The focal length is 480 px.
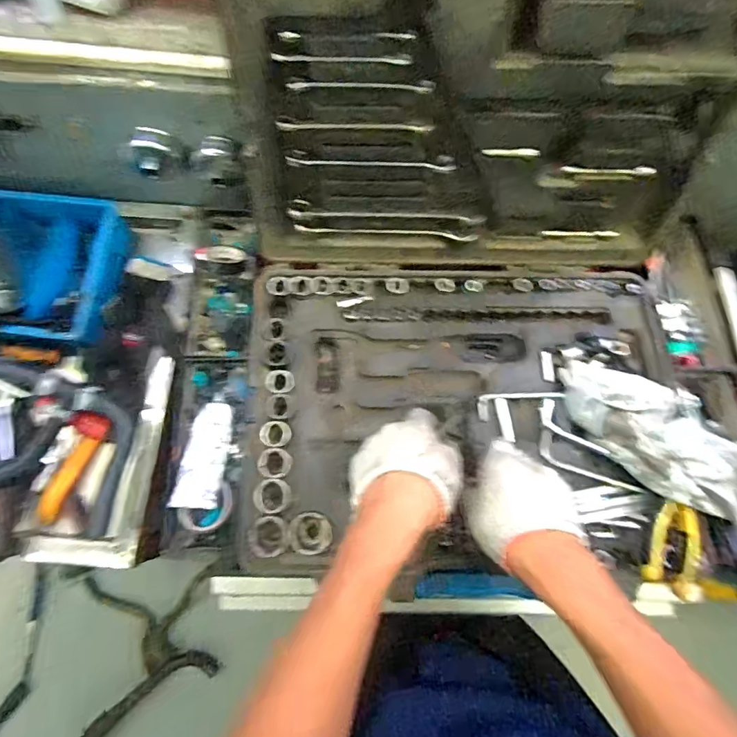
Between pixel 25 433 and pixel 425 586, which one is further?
pixel 25 433

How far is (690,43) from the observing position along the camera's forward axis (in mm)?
420

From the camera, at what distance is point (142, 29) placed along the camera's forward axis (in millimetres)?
465

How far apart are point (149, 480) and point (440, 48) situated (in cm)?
58.6

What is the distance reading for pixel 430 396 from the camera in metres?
0.59

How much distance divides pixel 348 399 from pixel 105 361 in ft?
1.05

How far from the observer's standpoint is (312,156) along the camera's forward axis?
0.49 meters

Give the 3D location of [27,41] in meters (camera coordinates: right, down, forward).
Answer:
(-0.367, -0.352, 0.453)

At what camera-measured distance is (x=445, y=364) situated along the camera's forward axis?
23.65 inches

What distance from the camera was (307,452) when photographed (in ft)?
1.84

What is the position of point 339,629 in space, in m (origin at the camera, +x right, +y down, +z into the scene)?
(-0.024, 0.198, 0.391)

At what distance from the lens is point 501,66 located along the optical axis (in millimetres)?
415

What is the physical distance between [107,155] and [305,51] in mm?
399

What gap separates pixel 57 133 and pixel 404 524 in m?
0.64

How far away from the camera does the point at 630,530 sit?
55.1 cm

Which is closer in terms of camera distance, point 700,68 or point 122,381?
point 700,68

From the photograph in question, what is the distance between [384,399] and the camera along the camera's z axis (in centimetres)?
58.7

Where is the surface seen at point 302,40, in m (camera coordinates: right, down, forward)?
(-0.059, -0.293, 0.392)

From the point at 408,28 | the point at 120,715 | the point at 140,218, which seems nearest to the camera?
the point at 408,28

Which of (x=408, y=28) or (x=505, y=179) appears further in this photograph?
(x=505, y=179)

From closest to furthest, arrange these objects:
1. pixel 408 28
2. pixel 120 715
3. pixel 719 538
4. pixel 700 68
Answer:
1. pixel 408 28
2. pixel 700 68
3. pixel 719 538
4. pixel 120 715

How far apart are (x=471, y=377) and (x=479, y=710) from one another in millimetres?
318

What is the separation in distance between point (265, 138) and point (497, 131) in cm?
23.7
